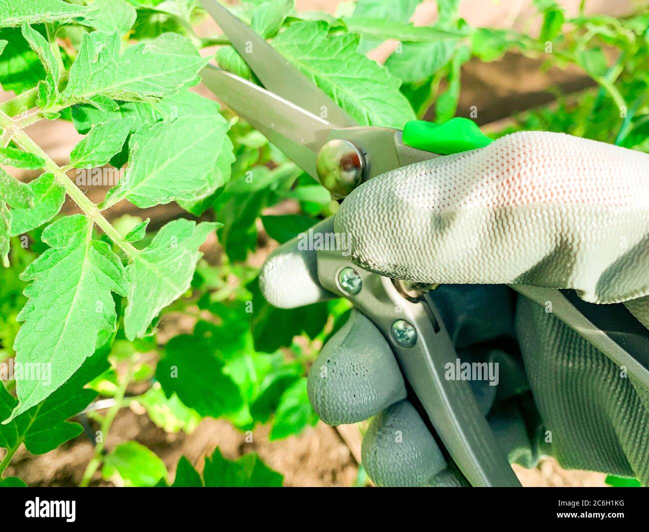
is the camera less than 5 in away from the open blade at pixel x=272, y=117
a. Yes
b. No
b
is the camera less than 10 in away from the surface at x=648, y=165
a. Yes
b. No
a
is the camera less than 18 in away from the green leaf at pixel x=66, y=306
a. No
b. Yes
b
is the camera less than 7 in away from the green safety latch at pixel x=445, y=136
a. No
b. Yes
a
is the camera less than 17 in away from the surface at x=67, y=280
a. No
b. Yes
b
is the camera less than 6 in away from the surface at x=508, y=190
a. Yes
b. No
b
